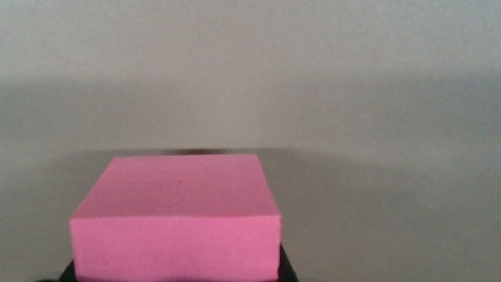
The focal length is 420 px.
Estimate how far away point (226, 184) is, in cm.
13.8
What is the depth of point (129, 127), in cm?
20.2
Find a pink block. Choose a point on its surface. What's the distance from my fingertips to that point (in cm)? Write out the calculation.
Where the fingertips would meet: at (185, 265), depth: about 16.4 cm
Pink block: at (176, 233), depth: about 11.5 cm
Forward = object depth - fingertip depth = 11.5 - 16.4 = -4.9 cm
Right of the fingertips: about 0.1 cm
Down from the fingertips: about -2.8 cm
Total distance = sqrt(forward^2 + right^2 + down^2) = sqrt((-4.9)^2 + 0.1^2 + (-2.8)^2) = 5.6 cm
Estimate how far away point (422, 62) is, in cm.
18.9
